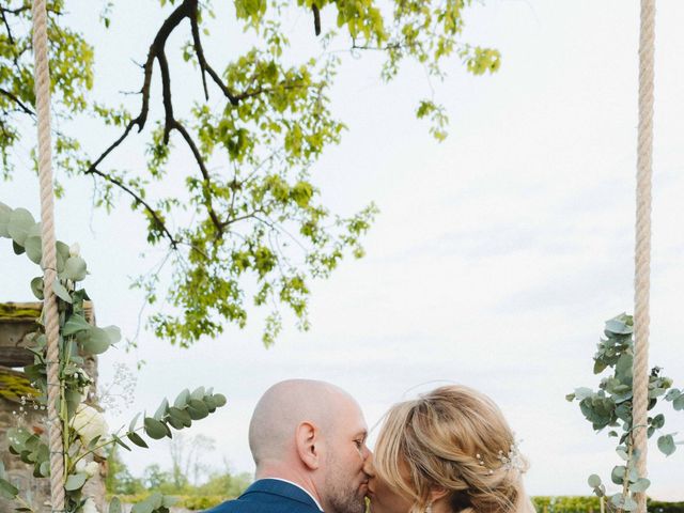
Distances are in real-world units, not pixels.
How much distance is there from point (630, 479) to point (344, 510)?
66 cm

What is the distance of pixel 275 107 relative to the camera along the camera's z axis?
6.51 meters

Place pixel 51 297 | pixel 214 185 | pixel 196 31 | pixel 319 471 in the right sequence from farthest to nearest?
pixel 214 185 → pixel 196 31 → pixel 319 471 → pixel 51 297

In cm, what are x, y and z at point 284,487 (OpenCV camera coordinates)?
(-13, 52, 189)

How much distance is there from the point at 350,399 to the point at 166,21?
414cm

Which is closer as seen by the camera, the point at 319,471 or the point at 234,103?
the point at 319,471

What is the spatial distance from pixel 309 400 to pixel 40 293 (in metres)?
0.71

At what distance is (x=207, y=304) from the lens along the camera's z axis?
7.05 metres

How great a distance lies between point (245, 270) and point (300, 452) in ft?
17.1

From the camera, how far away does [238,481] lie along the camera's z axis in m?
10.9

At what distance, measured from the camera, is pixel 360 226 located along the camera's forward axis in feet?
25.2

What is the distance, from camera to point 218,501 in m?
9.19

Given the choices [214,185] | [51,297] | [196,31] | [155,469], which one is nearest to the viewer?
[51,297]

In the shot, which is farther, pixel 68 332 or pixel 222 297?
pixel 222 297

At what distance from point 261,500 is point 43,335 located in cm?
61

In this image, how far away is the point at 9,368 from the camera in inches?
191

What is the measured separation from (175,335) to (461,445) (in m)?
5.48

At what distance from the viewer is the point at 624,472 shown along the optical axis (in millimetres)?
1736

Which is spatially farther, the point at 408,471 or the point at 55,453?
the point at 408,471

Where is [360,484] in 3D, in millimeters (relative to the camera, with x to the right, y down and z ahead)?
(45, 553, 2037)

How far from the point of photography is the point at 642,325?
166cm

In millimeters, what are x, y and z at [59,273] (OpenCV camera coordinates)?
(-513, 30, 1525)

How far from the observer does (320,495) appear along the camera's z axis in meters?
1.94
